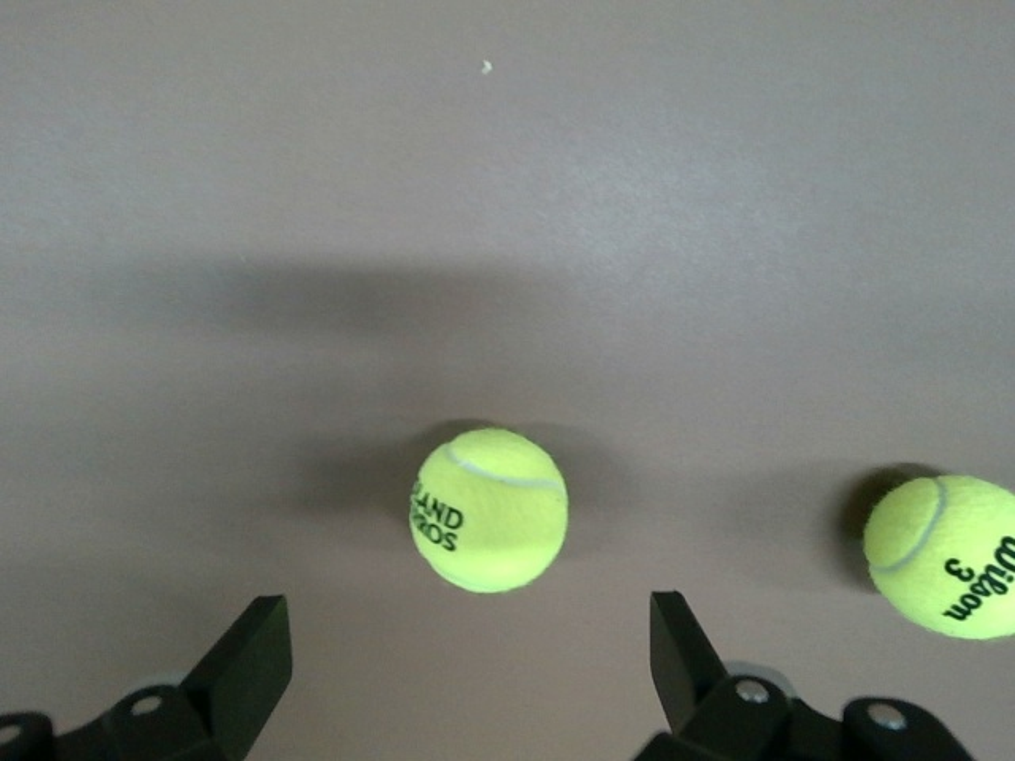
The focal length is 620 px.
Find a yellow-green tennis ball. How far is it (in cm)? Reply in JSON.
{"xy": [489, 509], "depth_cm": 23.4}
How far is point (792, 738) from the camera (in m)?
0.097
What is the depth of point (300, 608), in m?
0.307
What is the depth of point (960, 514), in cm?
24.2
